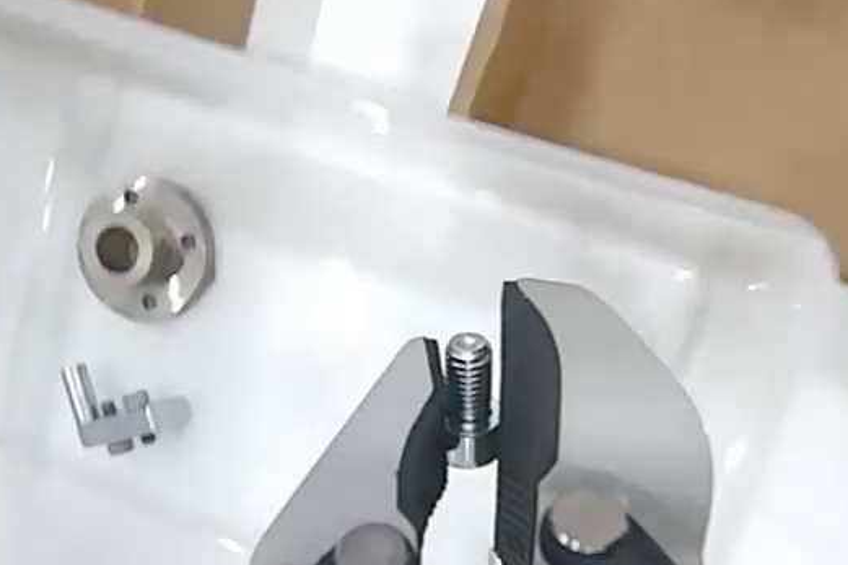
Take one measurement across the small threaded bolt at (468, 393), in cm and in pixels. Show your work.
Actual size ≈ 2.0 cm
Edges: (468, 332), (468, 468)
Size in pixels = 468 - 332 = 136 px
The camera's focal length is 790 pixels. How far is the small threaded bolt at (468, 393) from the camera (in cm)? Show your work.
Depth = focal length · actual size / size in pixels = 790 · 2.0 / 136 = 11.6 cm
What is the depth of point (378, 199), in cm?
30.8
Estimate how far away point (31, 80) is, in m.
0.288
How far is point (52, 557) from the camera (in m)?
0.303
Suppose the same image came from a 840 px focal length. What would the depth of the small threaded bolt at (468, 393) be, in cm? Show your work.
Depth = focal length · actual size / size in pixels = 840 · 2.0 / 136 = 12.4 cm
